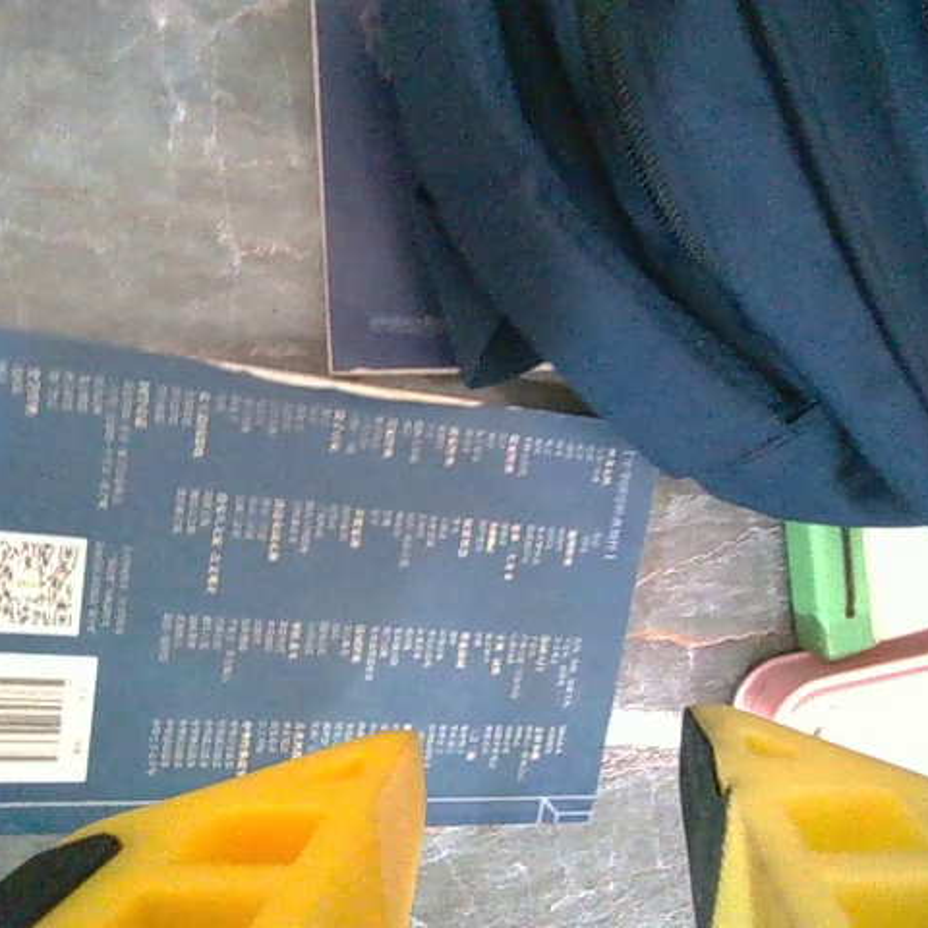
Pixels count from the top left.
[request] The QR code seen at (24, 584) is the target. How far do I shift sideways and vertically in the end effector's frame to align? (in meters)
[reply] 0.129 m left and 0.034 m down.
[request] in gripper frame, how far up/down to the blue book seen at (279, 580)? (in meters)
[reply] 0.043 m down.
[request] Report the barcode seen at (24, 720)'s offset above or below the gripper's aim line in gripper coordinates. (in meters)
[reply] 0.067 m down.
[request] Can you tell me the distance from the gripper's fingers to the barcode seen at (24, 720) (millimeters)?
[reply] Around 164 mm.
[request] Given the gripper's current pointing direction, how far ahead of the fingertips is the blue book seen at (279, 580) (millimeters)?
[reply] Around 97 mm.
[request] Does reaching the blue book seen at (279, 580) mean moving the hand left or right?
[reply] Left.
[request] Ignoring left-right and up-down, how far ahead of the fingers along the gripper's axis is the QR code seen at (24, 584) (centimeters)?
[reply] Around 8.2 cm.
